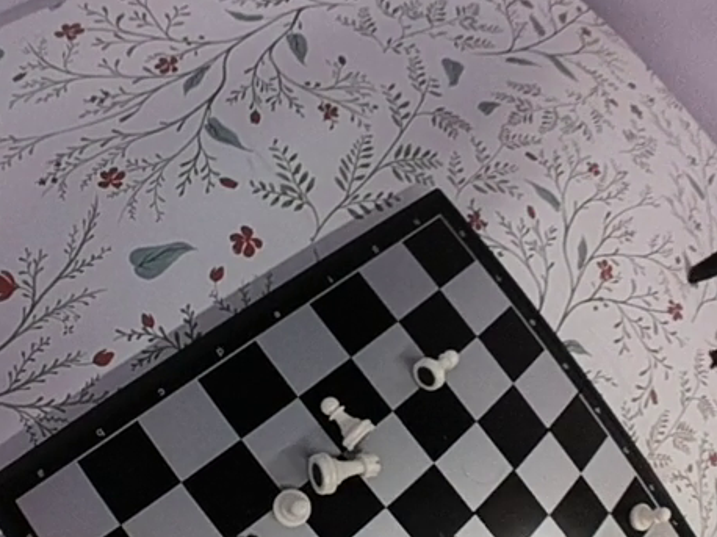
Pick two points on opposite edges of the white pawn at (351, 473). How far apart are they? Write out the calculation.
Actual span ≈ 3.0 cm
Edge pixels: (309, 473), (378, 473)
Span in pixels = 378 - 309 = 69 px
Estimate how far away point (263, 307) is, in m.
0.243
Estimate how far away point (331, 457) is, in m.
0.211
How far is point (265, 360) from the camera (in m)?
0.233
